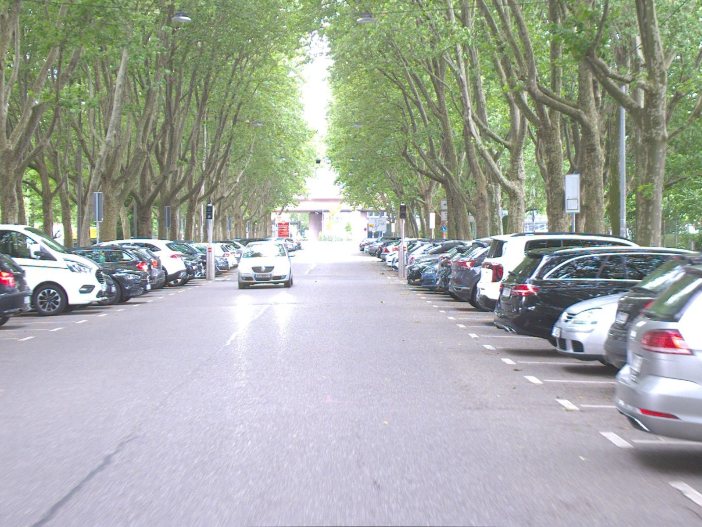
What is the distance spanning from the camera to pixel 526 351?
20.7 meters

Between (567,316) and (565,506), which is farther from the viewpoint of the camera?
(567,316)

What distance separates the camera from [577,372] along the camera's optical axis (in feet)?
58.6

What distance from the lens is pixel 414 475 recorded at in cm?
973

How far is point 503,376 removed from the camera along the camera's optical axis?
16.8m

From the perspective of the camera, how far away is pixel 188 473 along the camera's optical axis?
9.76 meters

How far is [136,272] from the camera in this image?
3684 centimetres

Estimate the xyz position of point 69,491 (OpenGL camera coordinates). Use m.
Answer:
(-1.69, -1.36, -9.06)

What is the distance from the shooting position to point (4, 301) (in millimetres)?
26736

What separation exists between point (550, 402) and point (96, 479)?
19.3ft

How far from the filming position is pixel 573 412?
1342 cm

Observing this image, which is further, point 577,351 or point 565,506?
point 577,351

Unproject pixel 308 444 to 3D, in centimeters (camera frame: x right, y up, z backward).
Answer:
(-31, -132, -1103)

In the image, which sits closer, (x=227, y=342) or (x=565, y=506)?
(x=565, y=506)

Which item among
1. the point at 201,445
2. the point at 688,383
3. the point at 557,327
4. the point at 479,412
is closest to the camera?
the point at 688,383

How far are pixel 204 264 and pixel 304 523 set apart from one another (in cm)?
4411

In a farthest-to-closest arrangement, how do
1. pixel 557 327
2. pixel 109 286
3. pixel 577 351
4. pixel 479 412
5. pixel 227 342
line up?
pixel 109 286
pixel 227 342
pixel 557 327
pixel 577 351
pixel 479 412

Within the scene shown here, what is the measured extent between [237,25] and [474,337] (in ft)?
173

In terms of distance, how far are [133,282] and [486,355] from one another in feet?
60.3

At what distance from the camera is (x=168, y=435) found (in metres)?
11.6

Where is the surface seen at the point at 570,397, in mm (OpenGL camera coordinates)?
(2164, -1316, -14841)

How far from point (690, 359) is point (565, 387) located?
21.0ft

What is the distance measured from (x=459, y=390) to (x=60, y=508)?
24.0ft
